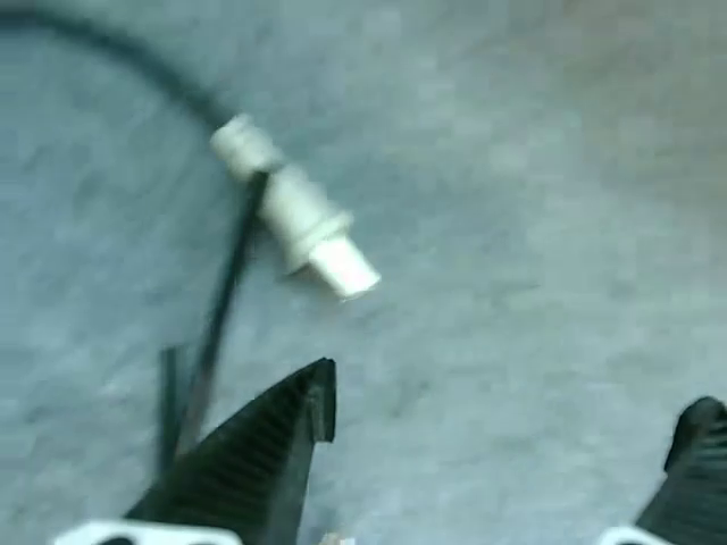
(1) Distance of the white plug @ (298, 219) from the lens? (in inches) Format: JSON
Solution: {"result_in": 5.9}
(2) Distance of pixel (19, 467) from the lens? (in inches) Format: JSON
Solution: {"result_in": 5.2}
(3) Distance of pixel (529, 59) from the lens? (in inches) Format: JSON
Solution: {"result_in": 6.8}
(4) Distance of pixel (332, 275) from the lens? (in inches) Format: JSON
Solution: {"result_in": 5.9}
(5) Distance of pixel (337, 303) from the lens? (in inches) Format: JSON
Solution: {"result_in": 6.2}
